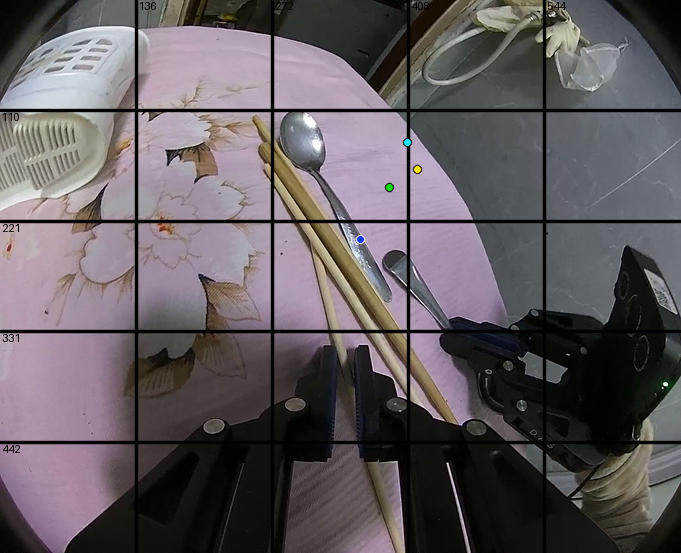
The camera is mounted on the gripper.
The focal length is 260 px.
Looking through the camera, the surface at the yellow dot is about twenty-one centimetres away.
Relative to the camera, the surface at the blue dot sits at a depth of fifteen centimetres.
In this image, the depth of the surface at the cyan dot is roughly twenty-three centimetres.
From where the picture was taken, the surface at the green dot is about eighteen centimetres away.
